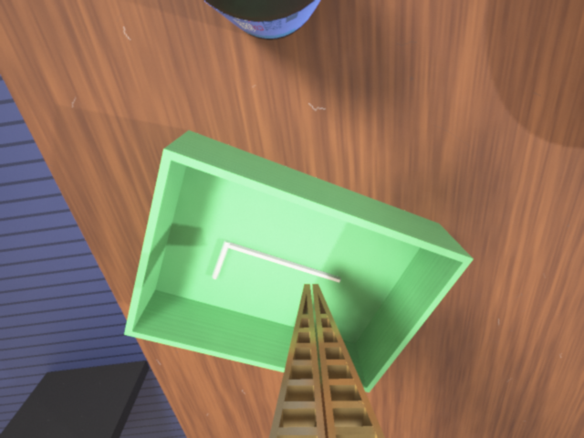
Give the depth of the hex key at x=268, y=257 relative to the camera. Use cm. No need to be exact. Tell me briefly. The camera sees the hex key at x=268, y=257 at a depth of 20 cm.
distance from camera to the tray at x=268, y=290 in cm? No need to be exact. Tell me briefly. The distance between the lens and the tray at x=268, y=290 is 22 cm.
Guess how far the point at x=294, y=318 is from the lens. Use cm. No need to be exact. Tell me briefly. The distance between the lens and the point at x=294, y=318 is 23 cm.
